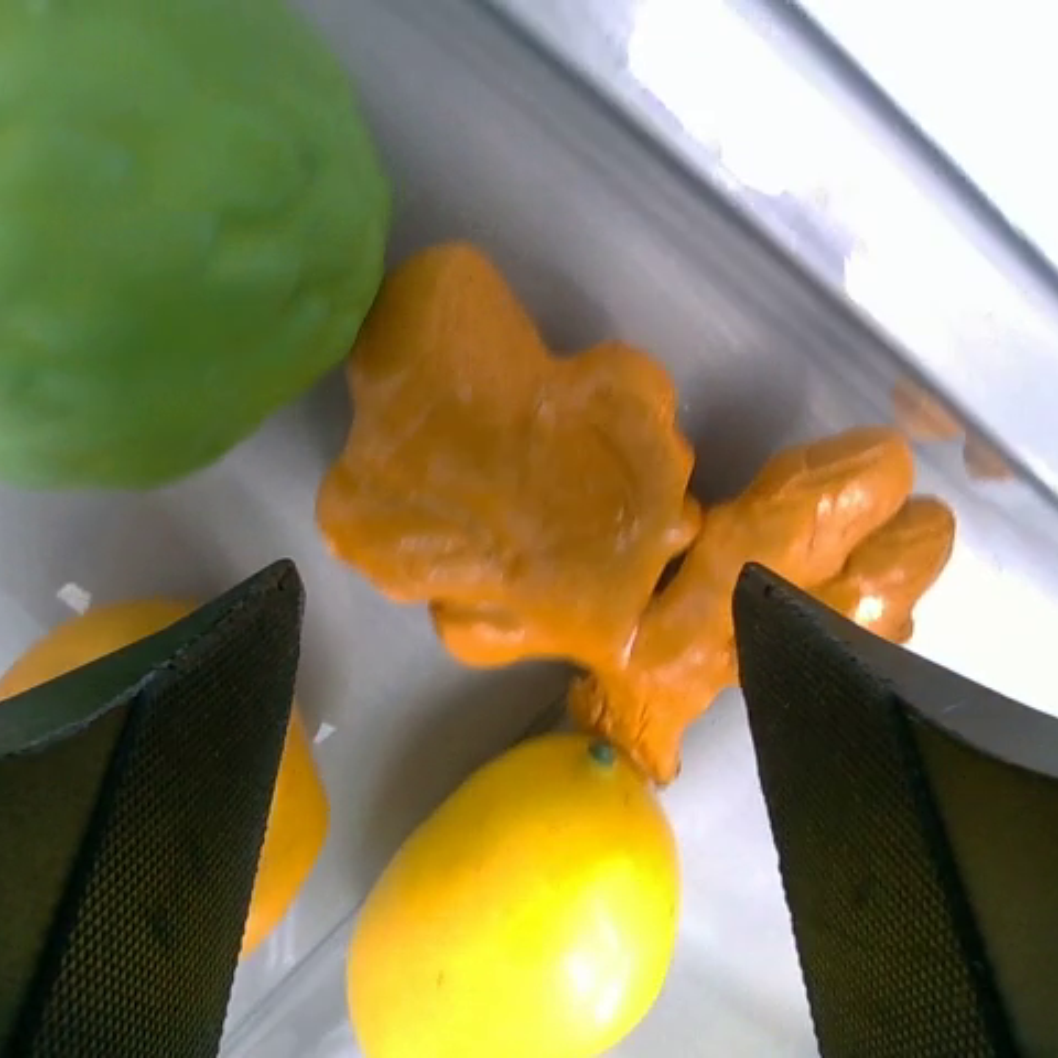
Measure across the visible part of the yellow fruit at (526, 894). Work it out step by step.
Actual size ≈ 7.2 cm
Edges: (369, 894), (677, 894)
Size in the image = 677 - 369 = 308 px
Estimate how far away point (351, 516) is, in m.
0.169
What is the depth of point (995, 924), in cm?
6.6
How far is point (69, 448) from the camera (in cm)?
10.9
